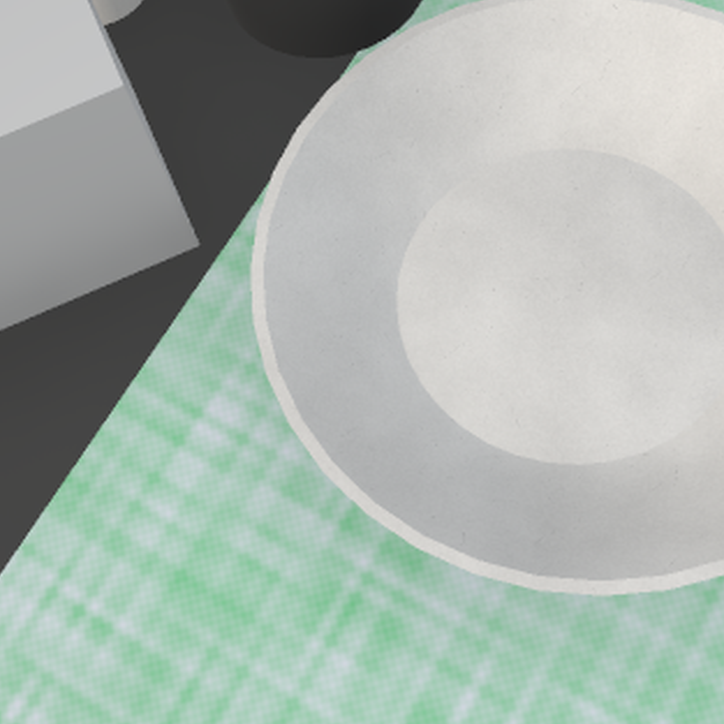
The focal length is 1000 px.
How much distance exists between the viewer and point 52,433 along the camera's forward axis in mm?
250

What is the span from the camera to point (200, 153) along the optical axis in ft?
0.904

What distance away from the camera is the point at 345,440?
8.73 inches

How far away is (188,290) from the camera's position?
261mm

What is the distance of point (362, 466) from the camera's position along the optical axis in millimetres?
218

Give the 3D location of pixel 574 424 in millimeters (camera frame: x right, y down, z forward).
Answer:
(50, 15, 237)

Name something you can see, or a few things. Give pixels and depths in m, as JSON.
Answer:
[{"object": "plate", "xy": [590, 290], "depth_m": 0.248}]

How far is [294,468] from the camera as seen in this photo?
242 mm

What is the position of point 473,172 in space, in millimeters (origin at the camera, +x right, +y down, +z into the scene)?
(29, -49, 262)

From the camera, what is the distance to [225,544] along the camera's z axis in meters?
0.236

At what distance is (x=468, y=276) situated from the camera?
25.2 cm
